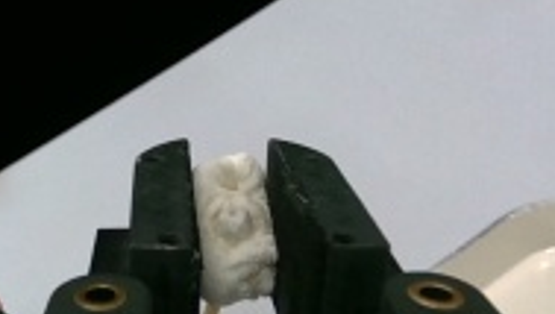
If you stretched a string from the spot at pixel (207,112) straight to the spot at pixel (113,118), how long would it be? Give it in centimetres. 9.2
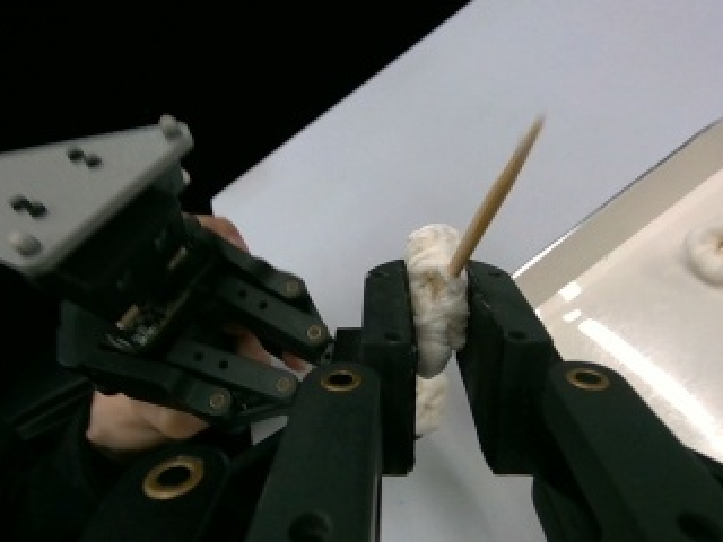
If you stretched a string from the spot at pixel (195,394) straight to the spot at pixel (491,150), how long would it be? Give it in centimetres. 21.4
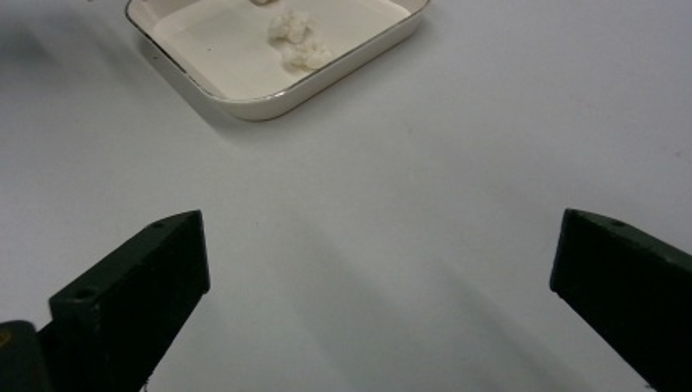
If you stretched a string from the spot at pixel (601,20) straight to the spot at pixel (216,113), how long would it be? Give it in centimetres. 23.6
